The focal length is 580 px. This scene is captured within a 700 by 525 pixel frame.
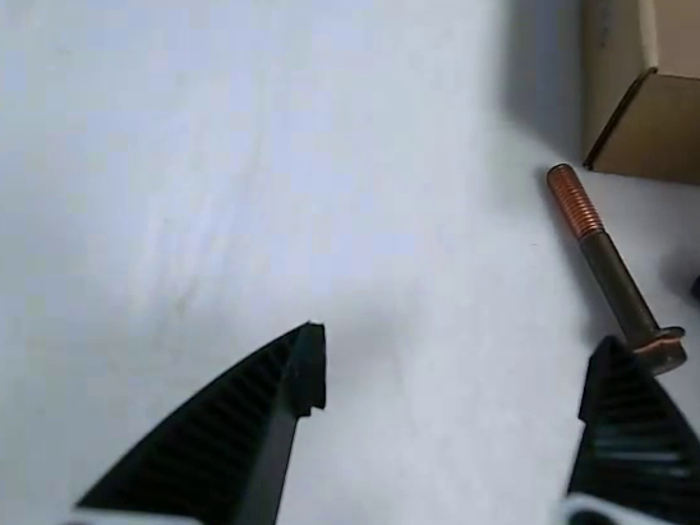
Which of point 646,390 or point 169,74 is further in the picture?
point 169,74

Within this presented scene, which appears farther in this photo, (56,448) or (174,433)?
(56,448)

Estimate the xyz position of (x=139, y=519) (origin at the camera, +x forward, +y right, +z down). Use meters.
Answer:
(0.077, -0.028, 0.034)

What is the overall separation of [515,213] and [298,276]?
3.13 inches

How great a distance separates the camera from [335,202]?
0.208m

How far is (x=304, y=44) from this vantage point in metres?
0.241

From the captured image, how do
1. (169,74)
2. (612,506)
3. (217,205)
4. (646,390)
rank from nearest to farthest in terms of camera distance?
(612,506), (646,390), (217,205), (169,74)

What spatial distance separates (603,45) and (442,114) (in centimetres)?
6.0

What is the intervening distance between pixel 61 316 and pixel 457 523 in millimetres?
140

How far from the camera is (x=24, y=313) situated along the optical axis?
19.3 cm

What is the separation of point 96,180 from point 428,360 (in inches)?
5.42

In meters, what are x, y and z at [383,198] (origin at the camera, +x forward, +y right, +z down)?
(0.208, 0.012, -0.023)

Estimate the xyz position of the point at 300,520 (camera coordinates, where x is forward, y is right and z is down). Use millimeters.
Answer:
(164, -14, 72)

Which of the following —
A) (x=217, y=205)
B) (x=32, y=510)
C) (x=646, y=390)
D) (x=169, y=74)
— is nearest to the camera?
(x=646, y=390)

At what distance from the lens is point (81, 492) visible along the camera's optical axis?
0.553 ft

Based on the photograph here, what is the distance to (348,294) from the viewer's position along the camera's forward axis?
0.631 ft

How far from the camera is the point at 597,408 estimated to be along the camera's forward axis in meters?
0.099

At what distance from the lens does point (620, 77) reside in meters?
0.178

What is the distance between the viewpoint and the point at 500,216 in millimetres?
203

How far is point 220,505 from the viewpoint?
0.272 ft

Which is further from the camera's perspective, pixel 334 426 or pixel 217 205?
pixel 217 205

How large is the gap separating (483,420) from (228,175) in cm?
12.4

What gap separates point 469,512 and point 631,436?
0.083 meters
